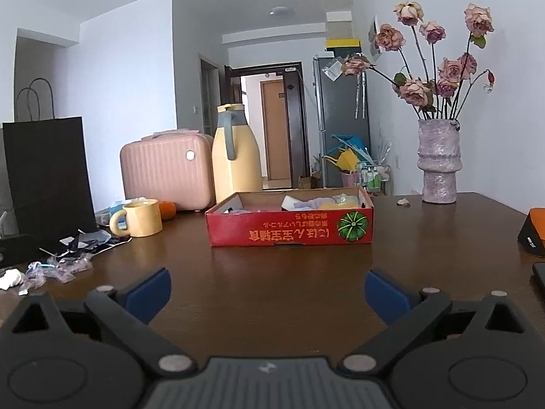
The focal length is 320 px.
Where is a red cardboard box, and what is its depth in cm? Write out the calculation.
Position in the image: (290, 230)
Endpoints: (206, 220), (373, 214)
Apparent size = √((373 - 206)² + (220 - 214)²) = 167 px
True size ≈ 32.8 cm
Depth = focal length · true size / apparent size = 320 · 32.8 / 167 = 62.9 cm
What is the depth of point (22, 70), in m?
3.237
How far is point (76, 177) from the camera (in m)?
0.725
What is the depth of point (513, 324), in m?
0.066
